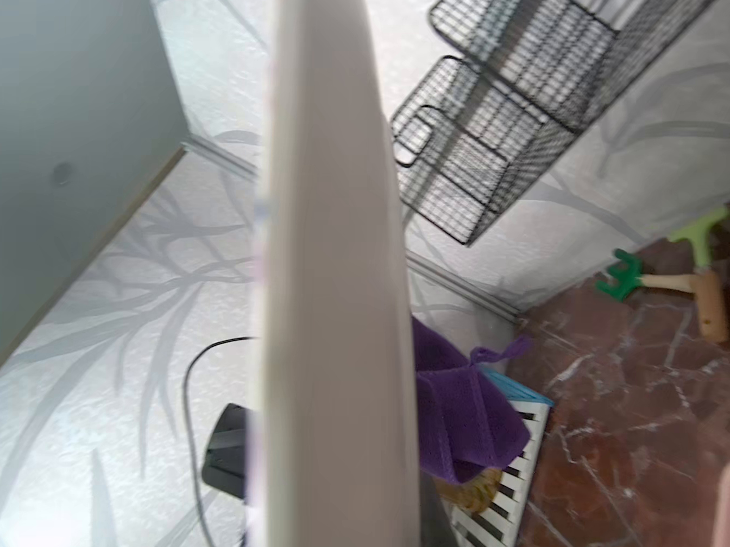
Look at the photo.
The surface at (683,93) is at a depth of 42.5 cm.
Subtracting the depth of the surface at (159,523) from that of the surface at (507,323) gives 24.4 cm.
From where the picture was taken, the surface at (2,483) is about 68.5 cm away.
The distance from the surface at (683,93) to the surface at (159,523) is 103.8 cm.
